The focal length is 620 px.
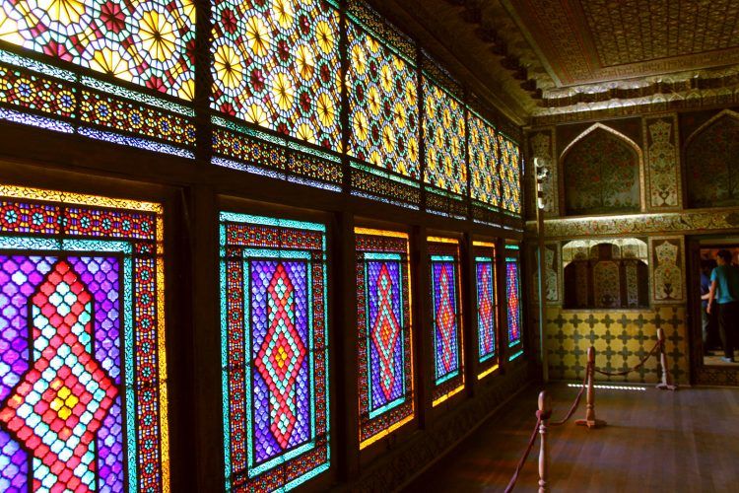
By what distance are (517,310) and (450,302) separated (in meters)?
2.71

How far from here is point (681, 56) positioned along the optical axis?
6531 mm

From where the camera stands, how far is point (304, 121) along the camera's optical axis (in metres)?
3.36

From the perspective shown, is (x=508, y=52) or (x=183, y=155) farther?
(x=508, y=52)

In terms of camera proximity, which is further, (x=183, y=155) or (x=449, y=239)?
(x=449, y=239)

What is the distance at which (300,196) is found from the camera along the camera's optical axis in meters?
3.21

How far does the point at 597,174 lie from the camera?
845 centimetres

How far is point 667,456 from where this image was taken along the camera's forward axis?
16.2 feet

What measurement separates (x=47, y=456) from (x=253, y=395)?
3.24 feet

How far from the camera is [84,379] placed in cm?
212

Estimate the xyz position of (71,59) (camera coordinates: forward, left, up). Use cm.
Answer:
(212, 101, 64)

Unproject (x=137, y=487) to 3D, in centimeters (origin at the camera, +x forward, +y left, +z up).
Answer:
(226, 84, -88)

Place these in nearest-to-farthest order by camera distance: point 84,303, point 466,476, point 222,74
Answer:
1. point 84,303
2. point 222,74
3. point 466,476

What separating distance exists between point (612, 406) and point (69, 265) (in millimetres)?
6155

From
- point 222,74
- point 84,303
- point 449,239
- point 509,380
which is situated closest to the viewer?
point 84,303

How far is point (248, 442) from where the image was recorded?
279cm

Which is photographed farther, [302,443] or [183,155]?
[302,443]

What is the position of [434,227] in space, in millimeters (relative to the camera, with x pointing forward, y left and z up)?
(5000, -518, 154)

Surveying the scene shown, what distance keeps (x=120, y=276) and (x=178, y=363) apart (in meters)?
0.43

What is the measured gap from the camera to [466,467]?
4770 mm

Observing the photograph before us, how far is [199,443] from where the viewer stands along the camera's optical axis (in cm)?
244

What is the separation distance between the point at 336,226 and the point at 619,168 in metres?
5.97

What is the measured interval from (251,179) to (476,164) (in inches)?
155
